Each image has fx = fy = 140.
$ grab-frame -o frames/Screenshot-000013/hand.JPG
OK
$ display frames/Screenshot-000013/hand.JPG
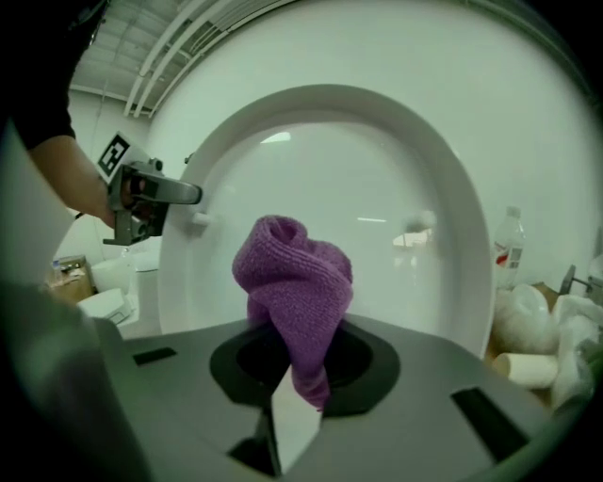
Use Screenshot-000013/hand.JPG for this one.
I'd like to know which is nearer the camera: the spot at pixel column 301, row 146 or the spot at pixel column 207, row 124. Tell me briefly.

I'd say the spot at pixel column 301, row 146.

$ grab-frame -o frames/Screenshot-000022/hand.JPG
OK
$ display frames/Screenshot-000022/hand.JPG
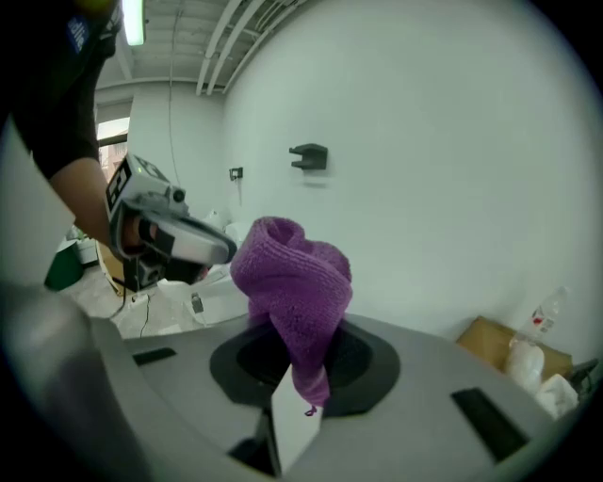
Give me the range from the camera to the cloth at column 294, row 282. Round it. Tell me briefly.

Around 7 centimeters.

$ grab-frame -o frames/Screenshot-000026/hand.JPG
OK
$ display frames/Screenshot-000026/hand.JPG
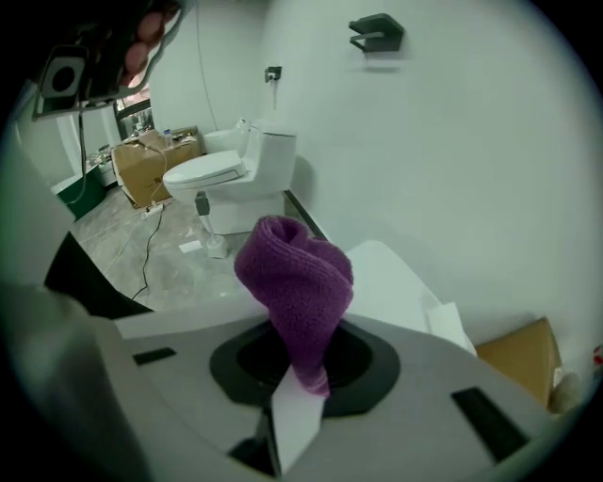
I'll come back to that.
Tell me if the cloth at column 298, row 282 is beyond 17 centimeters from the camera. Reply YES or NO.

NO

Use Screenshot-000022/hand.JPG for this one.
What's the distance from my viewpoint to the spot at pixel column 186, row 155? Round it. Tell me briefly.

I'd say 164 centimeters.

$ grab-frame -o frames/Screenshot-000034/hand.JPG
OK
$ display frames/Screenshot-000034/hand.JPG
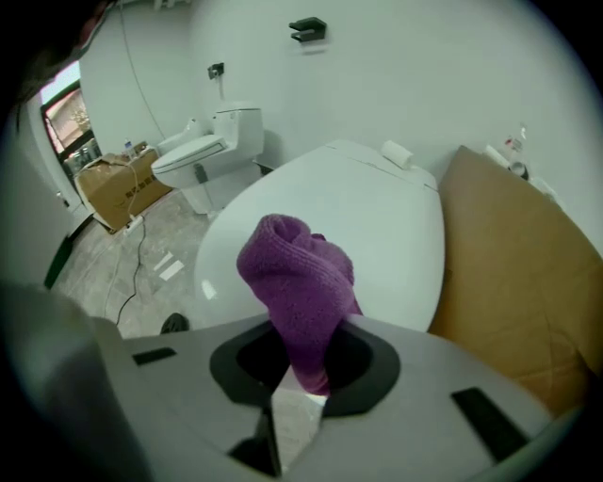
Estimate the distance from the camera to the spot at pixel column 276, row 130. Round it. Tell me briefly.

89 centimeters or so.

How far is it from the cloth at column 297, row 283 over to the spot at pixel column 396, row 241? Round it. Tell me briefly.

Somewhere around 20 centimeters.

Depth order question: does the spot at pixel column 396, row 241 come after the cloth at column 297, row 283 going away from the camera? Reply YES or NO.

YES

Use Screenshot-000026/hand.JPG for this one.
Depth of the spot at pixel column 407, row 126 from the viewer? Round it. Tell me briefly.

That's 30 centimeters.

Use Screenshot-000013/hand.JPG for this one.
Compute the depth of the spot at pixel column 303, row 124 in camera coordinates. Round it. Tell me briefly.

The depth is 15 centimeters.

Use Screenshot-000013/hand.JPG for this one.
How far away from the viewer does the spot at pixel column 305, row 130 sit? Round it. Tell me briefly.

Maybe 15 centimeters.

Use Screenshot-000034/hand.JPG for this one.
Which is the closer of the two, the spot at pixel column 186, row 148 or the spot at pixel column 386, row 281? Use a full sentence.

The spot at pixel column 386, row 281 is the nearer one.

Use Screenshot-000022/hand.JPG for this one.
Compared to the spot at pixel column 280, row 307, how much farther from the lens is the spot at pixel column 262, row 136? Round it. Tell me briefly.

Roughly 85 centimeters.

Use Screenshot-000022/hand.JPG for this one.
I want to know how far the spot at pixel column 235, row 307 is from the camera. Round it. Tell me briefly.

93 centimeters or so.

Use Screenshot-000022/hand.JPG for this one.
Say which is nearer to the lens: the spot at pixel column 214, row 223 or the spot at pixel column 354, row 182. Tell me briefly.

Closer: the spot at pixel column 354, row 182

